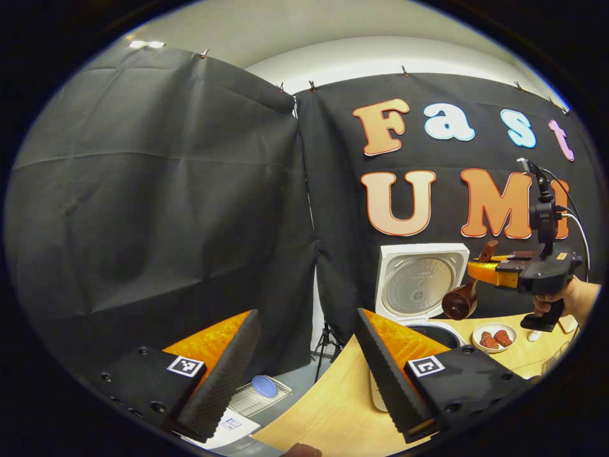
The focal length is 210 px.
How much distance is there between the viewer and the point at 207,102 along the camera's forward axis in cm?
49.9

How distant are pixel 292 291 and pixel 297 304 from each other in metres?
0.121

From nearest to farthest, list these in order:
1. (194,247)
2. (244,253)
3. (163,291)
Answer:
(163,291) → (194,247) → (244,253)

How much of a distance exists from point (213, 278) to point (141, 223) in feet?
0.830

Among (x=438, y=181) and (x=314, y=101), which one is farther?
(x=314, y=101)

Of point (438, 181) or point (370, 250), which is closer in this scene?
point (438, 181)

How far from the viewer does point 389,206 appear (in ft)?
2.750

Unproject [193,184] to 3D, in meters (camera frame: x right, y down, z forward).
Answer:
(-0.297, -0.135, 0.475)

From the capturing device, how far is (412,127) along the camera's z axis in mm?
712

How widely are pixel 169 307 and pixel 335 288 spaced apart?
84.5 centimetres

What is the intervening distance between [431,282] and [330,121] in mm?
980

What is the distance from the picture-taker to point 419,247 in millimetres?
409

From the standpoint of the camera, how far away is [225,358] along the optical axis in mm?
77

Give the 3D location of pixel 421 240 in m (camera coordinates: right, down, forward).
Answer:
(0.496, 0.055, 0.757)

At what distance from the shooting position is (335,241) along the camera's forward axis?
102.2 centimetres

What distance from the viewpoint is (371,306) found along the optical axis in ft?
3.097

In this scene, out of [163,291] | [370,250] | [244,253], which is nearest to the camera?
[163,291]

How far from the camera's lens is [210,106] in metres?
0.516

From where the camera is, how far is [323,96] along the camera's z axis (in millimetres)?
946

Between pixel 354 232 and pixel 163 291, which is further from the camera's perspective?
pixel 354 232

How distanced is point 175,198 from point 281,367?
1.174 meters

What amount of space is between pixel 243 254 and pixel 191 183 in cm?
29.4

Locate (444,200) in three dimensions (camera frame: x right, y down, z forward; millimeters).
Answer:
(567, -129, 675)
